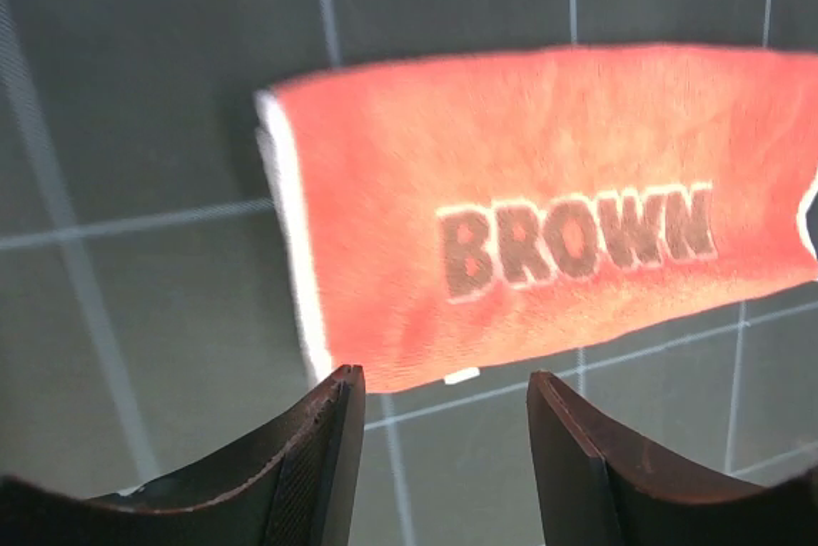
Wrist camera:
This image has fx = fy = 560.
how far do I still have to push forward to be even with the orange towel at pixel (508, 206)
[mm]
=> About 103 mm, forward only.
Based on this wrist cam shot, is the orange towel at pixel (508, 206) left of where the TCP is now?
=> No.
